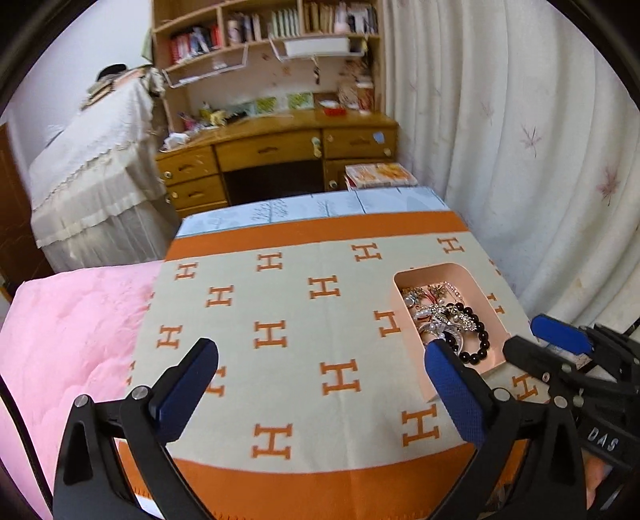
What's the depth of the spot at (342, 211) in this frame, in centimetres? Around 52.9 centimetres.
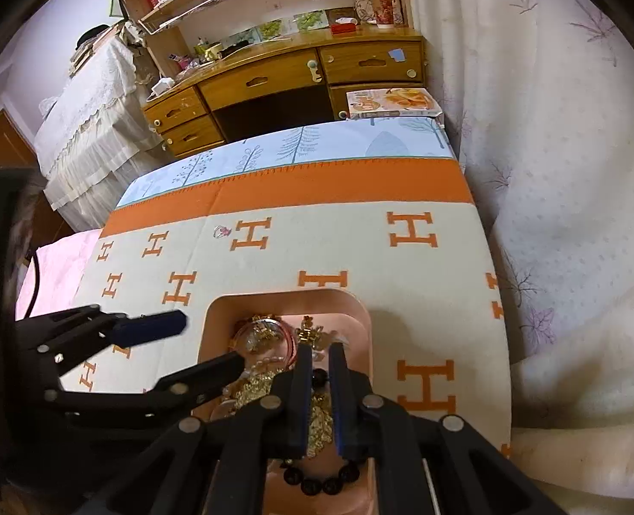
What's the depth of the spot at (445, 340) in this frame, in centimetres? Around 18.1 centimetres.
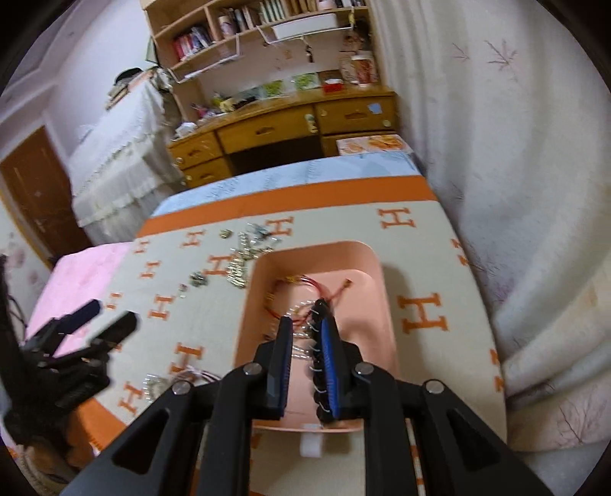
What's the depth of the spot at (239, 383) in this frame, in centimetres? Around 6.9 centimetres.
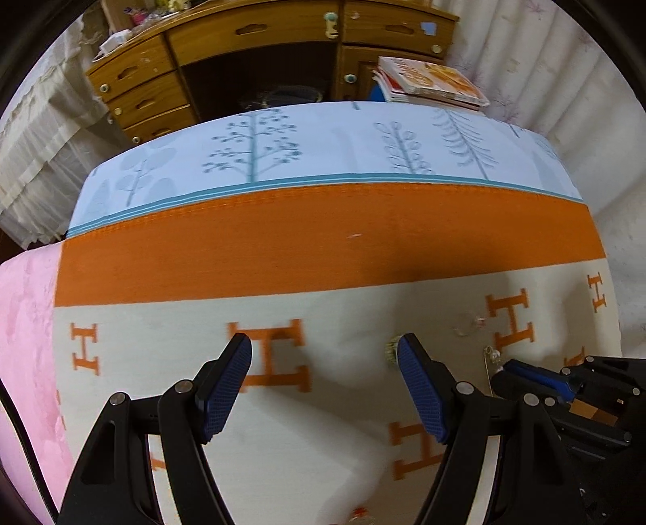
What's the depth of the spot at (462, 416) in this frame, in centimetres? Around 5.9 centimetres.
